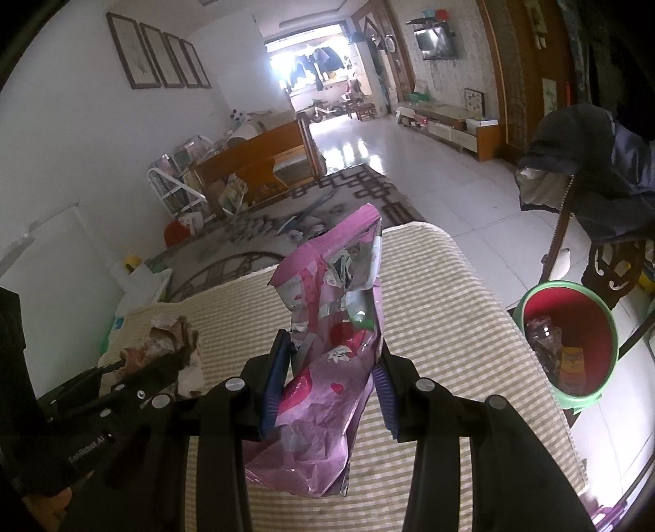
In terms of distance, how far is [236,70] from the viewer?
238.1 centimetres

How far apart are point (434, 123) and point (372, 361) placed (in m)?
3.194

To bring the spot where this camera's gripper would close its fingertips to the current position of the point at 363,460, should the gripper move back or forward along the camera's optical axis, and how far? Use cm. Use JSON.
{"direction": "forward", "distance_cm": 8.1}

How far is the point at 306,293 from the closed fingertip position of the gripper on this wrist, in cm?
3.0

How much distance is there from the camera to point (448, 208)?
5.345ft

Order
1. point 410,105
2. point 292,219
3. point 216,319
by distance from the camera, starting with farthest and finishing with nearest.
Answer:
point 410,105 → point 292,219 → point 216,319

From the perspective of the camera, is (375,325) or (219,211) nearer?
(375,325)

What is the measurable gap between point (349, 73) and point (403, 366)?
5.638m

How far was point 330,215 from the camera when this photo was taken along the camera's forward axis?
55.0 centimetres

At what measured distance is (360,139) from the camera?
3260mm

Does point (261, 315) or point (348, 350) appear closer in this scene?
point (348, 350)

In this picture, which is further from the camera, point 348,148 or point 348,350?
point 348,148

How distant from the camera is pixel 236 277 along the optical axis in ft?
1.645

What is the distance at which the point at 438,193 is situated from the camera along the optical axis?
1788 mm

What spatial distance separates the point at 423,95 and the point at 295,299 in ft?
12.682

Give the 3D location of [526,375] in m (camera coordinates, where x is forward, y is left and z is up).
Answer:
(0.204, -0.225, -0.113)

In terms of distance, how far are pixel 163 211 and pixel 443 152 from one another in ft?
8.689

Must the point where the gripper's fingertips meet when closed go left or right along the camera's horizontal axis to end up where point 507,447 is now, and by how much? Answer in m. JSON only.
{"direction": "right", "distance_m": 0.047}

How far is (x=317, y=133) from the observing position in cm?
416.5

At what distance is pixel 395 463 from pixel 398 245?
0.331m

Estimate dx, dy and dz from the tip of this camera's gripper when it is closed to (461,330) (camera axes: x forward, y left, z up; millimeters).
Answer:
(147, -164, -32)

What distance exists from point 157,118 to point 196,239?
1.090 m

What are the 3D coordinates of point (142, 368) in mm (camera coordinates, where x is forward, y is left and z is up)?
(115, 113, -56)

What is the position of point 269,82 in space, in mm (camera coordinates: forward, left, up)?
(2684, 821, 2690)

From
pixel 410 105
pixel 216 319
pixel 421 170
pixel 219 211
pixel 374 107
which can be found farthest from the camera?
pixel 374 107

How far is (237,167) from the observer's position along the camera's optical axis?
0.716m

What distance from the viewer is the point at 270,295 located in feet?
1.399
